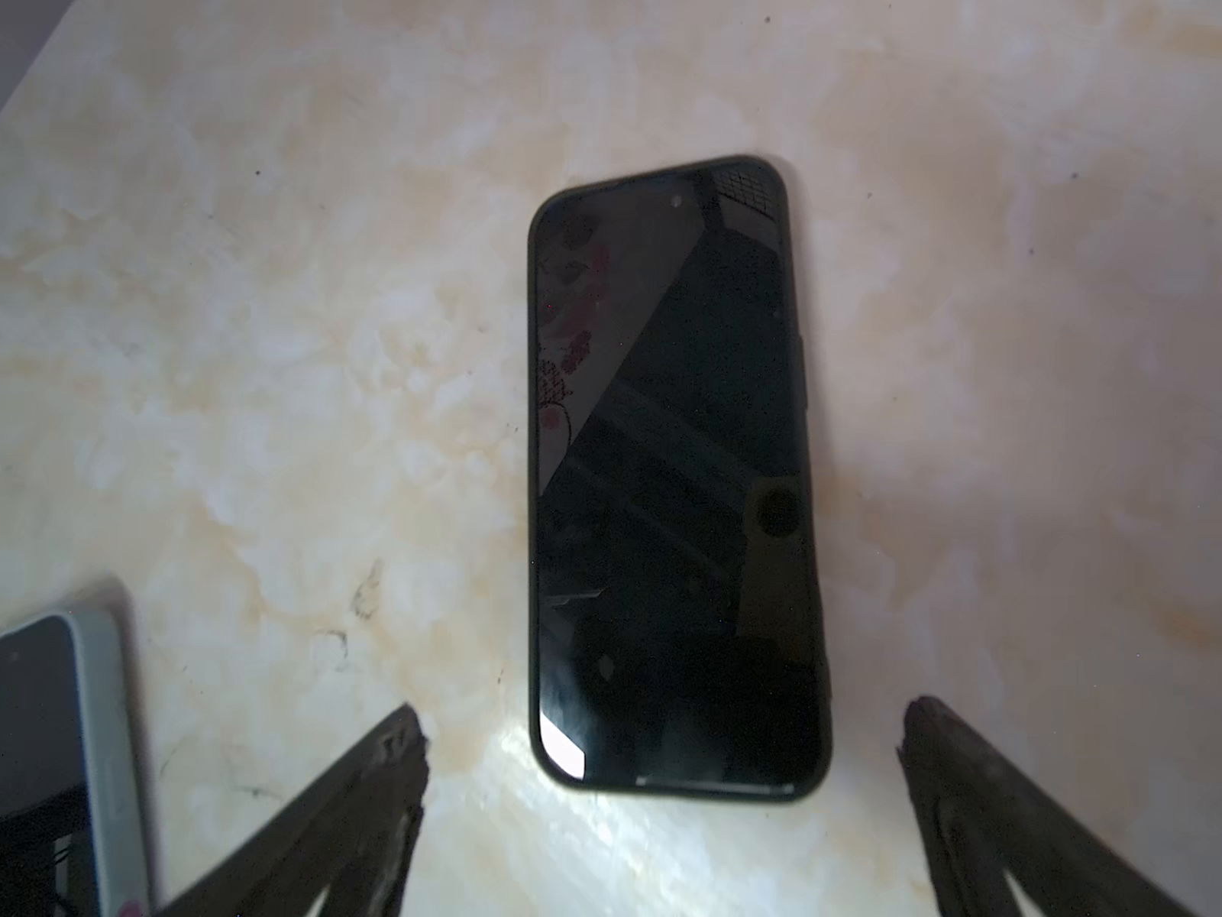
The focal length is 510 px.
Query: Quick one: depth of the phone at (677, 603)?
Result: 12.7cm.
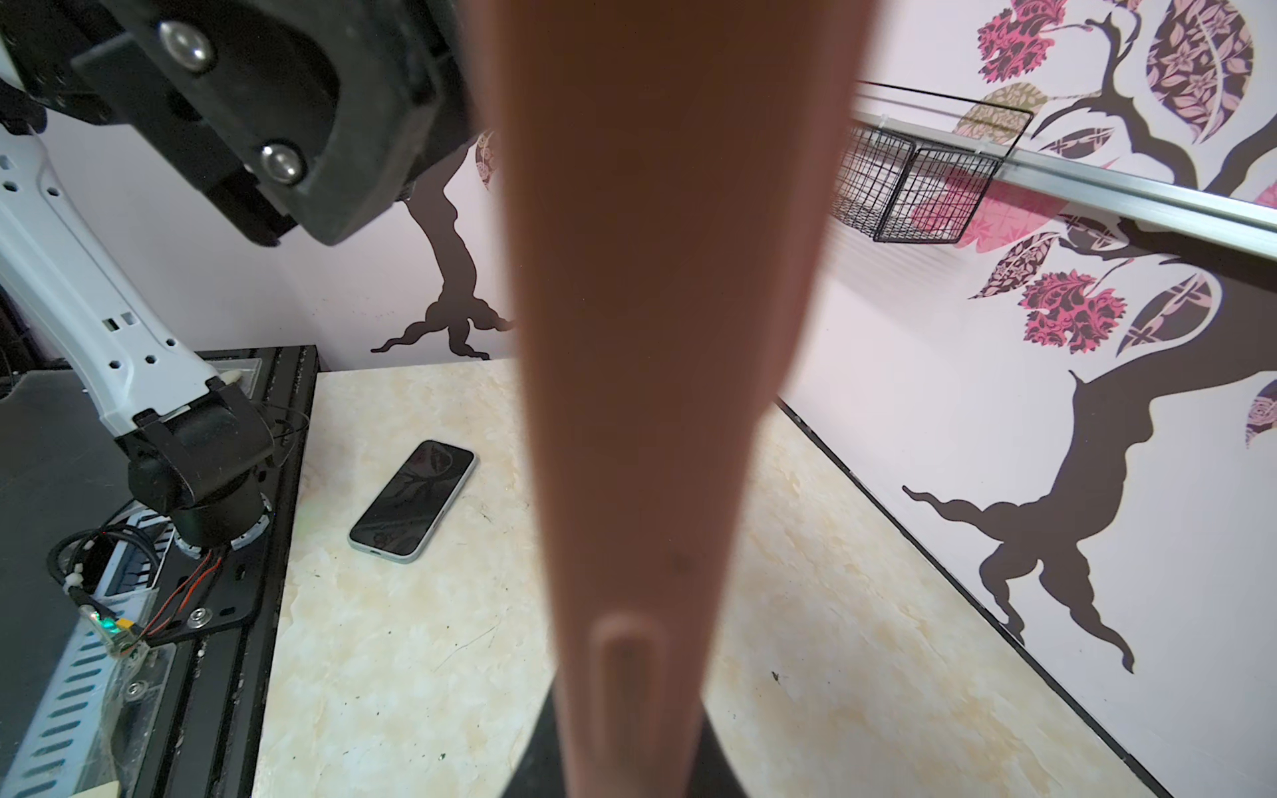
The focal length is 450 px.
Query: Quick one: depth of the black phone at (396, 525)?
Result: 46.4cm.
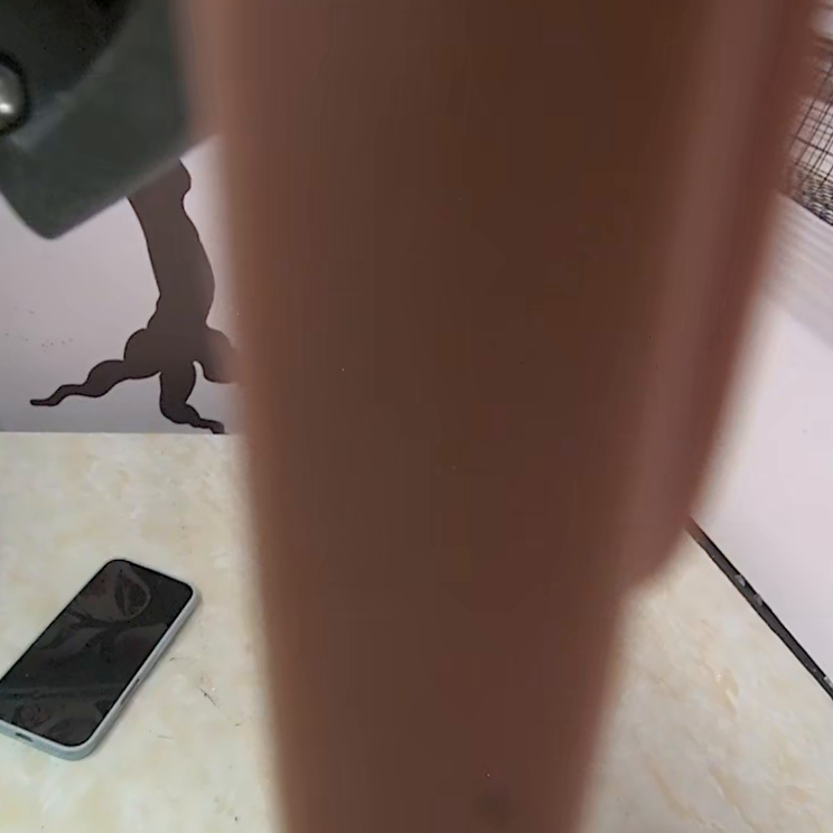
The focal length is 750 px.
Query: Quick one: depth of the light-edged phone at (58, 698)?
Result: 46.5cm.
